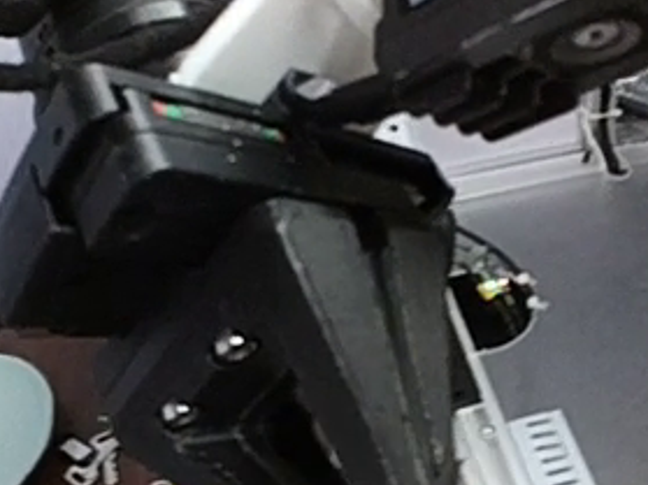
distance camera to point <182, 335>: 0.139 metres
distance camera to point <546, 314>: 0.607 metres
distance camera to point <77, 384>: 0.646 metres
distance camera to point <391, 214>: 0.149 metres
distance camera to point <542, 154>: 0.779 metres
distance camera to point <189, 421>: 0.143 metres
